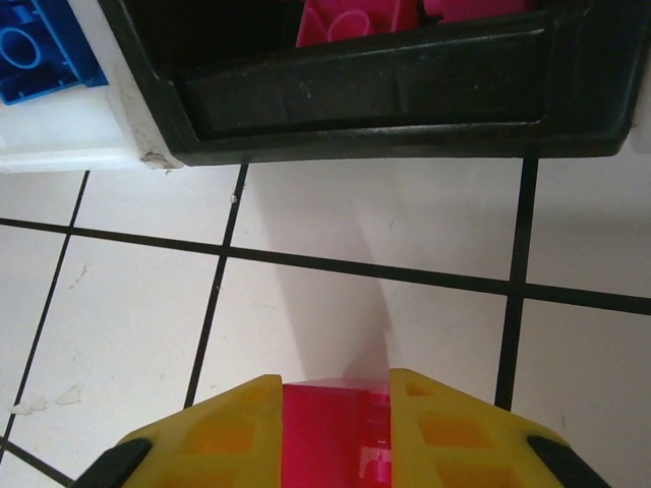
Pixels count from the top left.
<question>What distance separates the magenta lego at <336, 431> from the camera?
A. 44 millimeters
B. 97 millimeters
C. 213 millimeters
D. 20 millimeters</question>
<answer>B.</answer>
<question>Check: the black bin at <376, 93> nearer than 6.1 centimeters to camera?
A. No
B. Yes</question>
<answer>A.</answer>
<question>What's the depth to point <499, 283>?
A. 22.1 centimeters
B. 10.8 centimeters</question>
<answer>B.</answer>
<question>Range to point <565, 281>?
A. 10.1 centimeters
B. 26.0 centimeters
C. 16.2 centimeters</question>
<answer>A.</answer>
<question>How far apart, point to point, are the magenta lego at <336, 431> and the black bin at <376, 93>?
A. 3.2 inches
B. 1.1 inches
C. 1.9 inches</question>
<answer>A.</answer>
